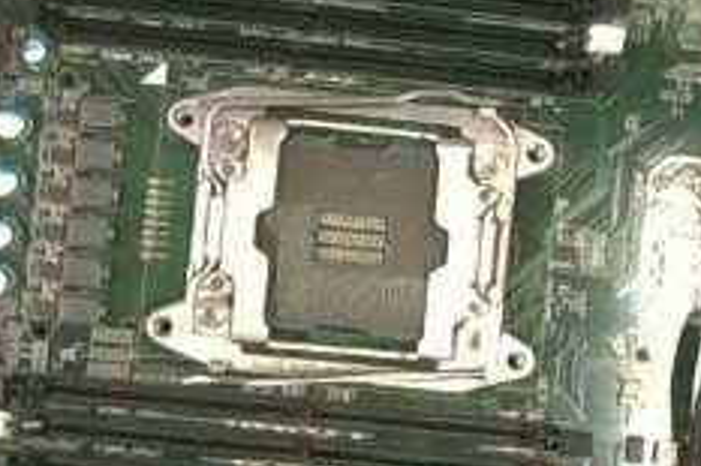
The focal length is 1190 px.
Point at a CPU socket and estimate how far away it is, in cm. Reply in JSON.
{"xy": [356, 217], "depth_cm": 31.7}
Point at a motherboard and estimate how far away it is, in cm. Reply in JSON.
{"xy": [227, 257], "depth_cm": 31.1}
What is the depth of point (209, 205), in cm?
31.5
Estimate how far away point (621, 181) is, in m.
0.323
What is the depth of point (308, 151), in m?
0.317
